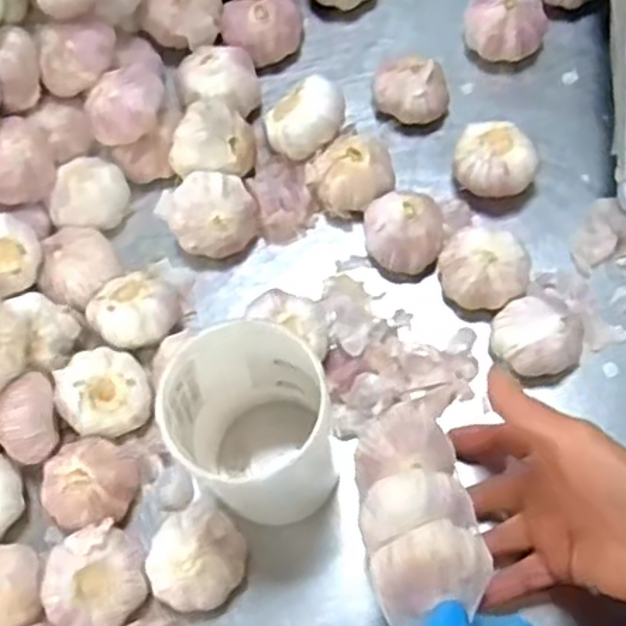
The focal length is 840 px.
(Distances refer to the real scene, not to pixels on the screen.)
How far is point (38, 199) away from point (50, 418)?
0.162 meters

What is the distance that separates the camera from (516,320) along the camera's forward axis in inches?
21.14

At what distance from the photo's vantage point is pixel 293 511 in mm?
523

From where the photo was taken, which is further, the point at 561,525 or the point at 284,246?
the point at 284,246

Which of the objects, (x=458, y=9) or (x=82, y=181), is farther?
(x=458, y=9)

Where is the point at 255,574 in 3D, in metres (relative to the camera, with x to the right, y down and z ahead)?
(-0.035, 0.161, 0.514)

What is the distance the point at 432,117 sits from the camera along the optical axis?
610mm

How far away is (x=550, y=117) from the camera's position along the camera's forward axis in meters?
0.624

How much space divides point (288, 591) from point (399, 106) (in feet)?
1.132

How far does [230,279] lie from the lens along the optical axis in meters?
0.597

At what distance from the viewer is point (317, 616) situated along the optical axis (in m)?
0.514

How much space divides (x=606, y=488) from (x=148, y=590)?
274 mm

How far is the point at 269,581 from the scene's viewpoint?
0.514 m

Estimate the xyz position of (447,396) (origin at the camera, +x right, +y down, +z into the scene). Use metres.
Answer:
(0.087, 0.054, 0.534)

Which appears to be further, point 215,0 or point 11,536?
point 215,0

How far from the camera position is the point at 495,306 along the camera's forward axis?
54.6cm

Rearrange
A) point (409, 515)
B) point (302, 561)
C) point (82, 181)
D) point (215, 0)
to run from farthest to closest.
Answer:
point (215, 0), point (82, 181), point (302, 561), point (409, 515)

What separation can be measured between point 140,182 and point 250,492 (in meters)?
0.247

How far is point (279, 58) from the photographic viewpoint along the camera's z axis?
0.650 meters

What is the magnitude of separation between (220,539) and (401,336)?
0.185 metres

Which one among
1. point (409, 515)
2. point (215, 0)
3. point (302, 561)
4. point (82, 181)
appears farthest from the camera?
point (215, 0)

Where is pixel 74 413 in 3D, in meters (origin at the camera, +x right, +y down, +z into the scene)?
(-0.149, 0.063, 0.529)

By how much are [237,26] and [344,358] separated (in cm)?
27.4
